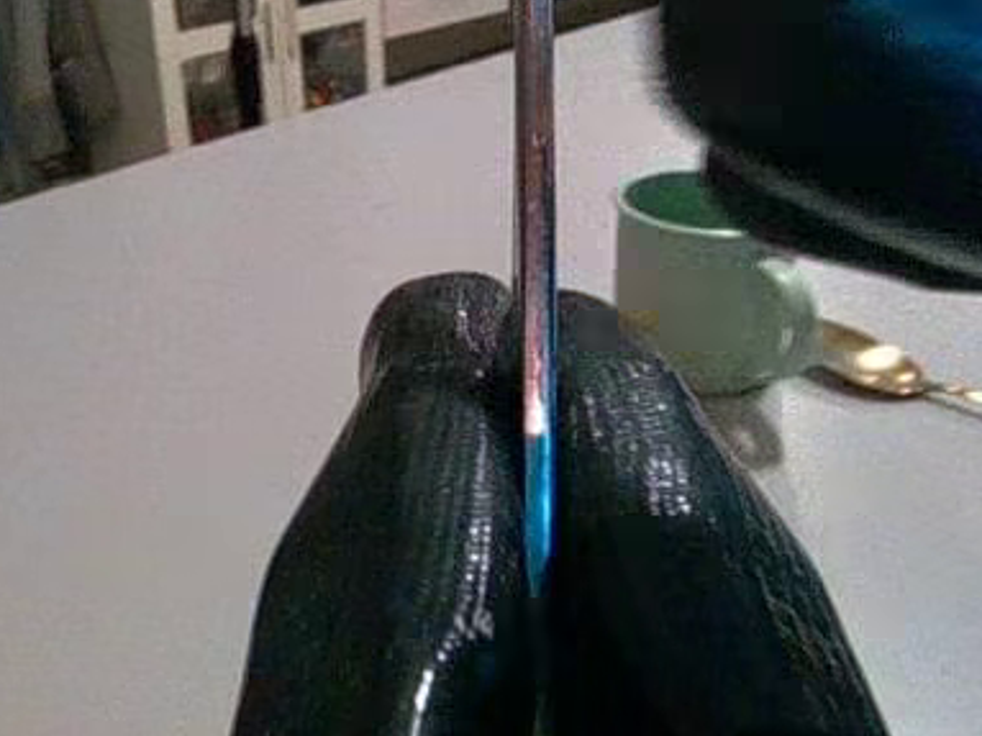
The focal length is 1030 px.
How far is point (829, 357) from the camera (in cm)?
46.3
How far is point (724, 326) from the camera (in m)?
0.437
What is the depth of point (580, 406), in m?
0.073
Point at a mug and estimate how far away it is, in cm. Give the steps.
Pixel: (729, 311)
Edges: (619, 193), (786, 373)
Size in pixels = √((786 - 619)² + (373 - 193)²) = 246 px
Actual size ≈ 10.7 cm
Distance = focal length · actual size / size in pixels = 1030 · 10.7 / 246 = 44.8 cm
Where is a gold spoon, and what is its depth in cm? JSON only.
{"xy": [870, 368], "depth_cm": 45.4}
